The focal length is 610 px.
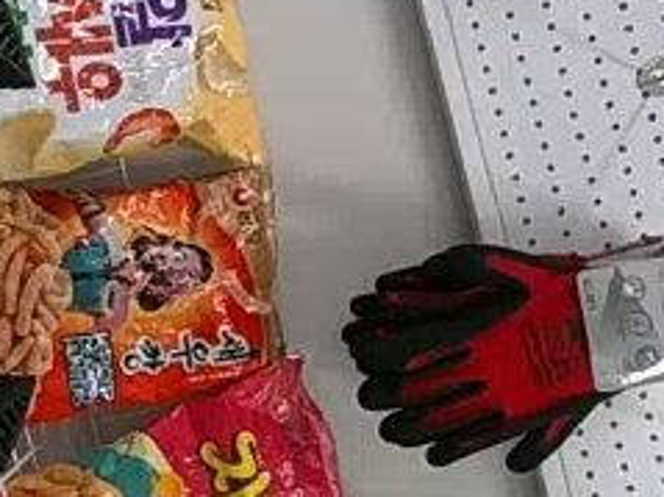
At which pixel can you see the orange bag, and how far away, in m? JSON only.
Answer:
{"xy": [126, 301], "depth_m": 0.389}

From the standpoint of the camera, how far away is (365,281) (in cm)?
47.8

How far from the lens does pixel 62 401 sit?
15.23 inches

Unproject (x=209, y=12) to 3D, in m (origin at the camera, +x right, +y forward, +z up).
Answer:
(-0.085, 0.405, 0.164)

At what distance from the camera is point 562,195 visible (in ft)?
1.502

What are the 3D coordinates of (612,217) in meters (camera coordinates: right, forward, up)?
(0.197, 0.460, 0.022)

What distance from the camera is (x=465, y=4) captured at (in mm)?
444

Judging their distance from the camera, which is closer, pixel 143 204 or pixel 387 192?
pixel 143 204

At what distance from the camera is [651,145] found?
458 millimetres

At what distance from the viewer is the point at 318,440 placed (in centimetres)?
44.4

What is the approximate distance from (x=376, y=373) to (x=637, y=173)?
24.0 centimetres

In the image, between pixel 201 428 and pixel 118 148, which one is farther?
pixel 201 428

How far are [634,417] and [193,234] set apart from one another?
1.138 feet

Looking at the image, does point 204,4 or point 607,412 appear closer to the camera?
point 204,4

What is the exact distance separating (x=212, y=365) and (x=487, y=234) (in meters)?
0.220

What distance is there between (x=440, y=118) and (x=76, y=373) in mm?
323

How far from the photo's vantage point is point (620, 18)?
45.2 cm

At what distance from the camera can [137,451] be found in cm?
40.7
